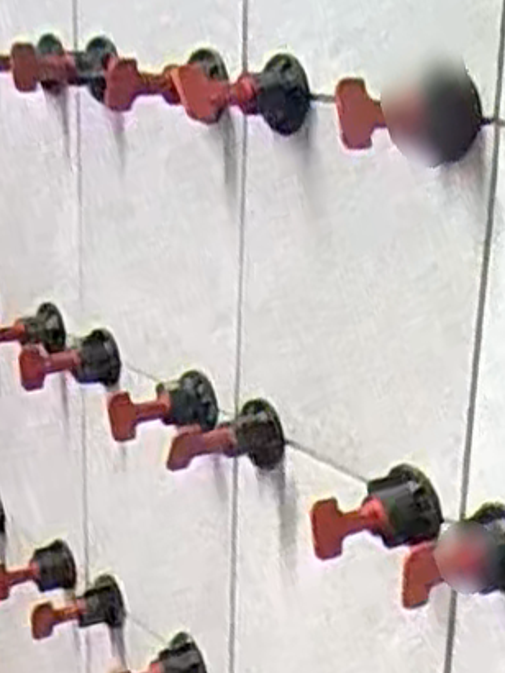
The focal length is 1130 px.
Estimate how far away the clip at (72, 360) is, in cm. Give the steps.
Endpoints: (19, 361), (121, 357)
Physical size ≈ 5.5 cm
Size in pixels = √((121 − 19)² + (361 − 357)²) = 102 px
Distance = focal length × physical size / size in pixels = 1130 × 5.5 / 102 = 60.9 cm
